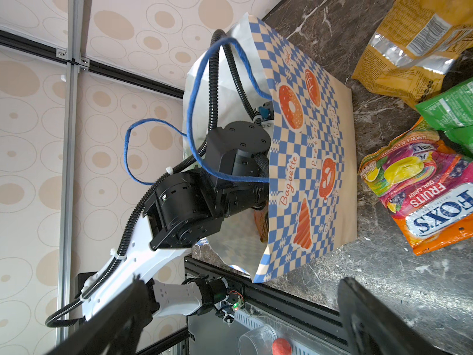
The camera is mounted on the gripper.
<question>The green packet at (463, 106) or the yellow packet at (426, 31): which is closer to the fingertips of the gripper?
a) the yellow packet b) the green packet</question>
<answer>b) the green packet</answer>
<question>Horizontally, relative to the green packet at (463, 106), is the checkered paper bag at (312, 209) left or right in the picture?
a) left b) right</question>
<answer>a) left</answer>
